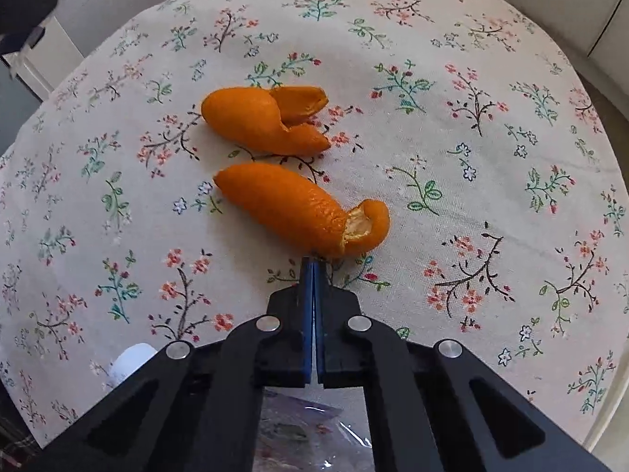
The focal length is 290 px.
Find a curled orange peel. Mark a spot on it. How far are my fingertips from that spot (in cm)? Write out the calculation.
Where the fingertips would meet: pixel (314, 276), depth ≈ 12.9 cm
Curled orange peel: pixel (280, 198), depth ≈ 12.9 cm
Ahead = object depth − fingertip depth = 12.9 − 12.9 = 0.0 cm
Right of the fingertips ≈ -1.5 cm
Down from the fingertips ≈ -3.6 cm
Total distance = √(ahead² + right² + down²) = √(0.0² + (-1.5)² + (-3.6)²) = 3.9 cm
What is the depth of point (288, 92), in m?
0.159
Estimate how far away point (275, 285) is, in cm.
13.6
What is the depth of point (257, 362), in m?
0.063
